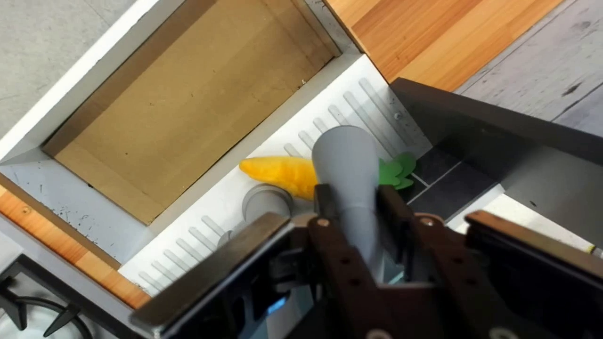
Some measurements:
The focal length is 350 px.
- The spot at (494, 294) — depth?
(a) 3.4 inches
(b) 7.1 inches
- a
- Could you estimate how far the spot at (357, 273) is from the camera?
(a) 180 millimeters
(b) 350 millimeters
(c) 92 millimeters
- c
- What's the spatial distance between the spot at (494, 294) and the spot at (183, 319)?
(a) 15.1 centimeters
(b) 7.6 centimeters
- b
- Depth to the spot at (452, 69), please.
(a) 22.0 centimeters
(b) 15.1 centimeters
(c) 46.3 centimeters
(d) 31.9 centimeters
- d
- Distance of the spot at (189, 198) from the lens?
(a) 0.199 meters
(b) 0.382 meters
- b
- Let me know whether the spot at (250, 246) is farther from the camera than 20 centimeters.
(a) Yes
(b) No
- b
